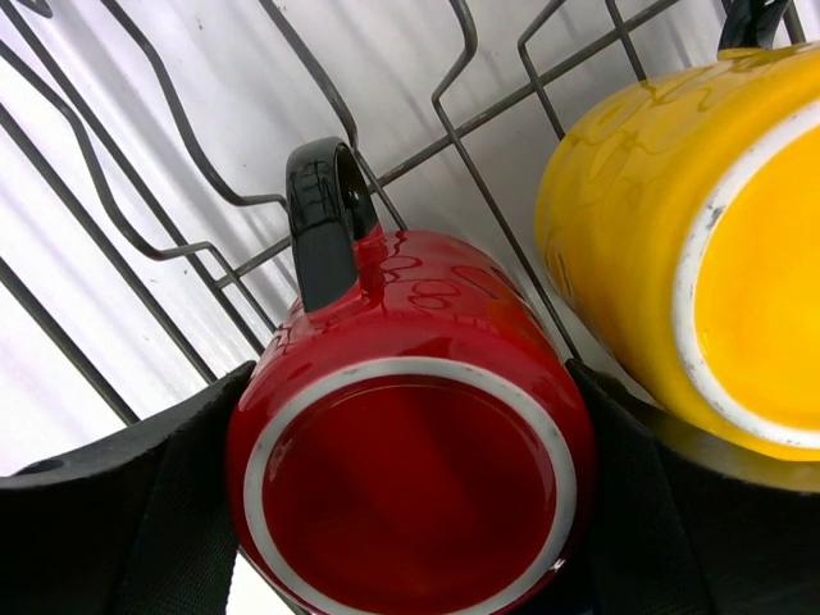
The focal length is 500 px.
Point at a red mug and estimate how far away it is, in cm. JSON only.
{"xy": [411, 455], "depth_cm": 9.9}
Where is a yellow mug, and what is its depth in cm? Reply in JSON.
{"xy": [679, 210], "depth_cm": 8.8}
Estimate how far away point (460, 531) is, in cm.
10.6
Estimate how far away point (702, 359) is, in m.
0.094
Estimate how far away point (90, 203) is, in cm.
19.3
